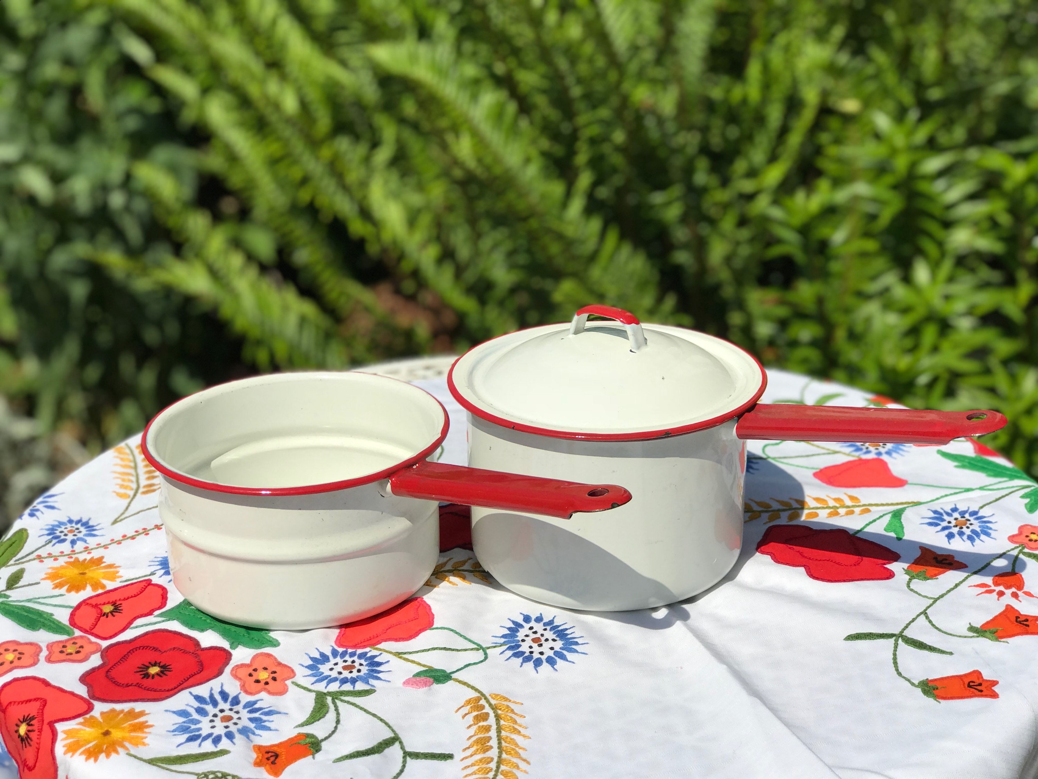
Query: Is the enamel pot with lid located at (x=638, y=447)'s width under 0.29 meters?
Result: yes
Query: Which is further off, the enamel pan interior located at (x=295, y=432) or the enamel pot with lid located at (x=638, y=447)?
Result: the enamel pan interior
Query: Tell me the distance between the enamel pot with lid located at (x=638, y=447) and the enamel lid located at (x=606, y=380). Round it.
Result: 0.05 meters
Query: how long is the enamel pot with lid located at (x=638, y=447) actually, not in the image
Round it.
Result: 0.31 meters
